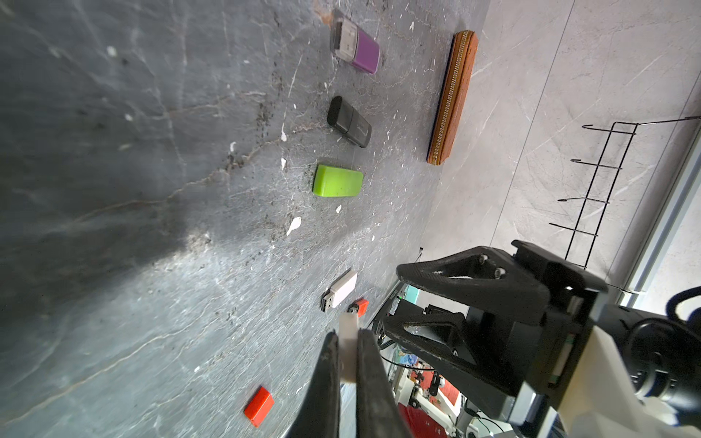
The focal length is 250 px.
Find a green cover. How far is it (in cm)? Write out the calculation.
Position in the image: (337, 181)
Opposite edges: (335, 196), (340, 168)
Apparent span = √((340 − 335)² + (196 − 168)²) = 28 px
Physical span ≈ 1.8 cm
Depth = focal length × physical span / apparent span = 250 × 1.8 / 28 = 16.1 cm
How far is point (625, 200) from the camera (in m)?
0.565
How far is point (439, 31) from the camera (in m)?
0.296
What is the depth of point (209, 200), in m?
0.094
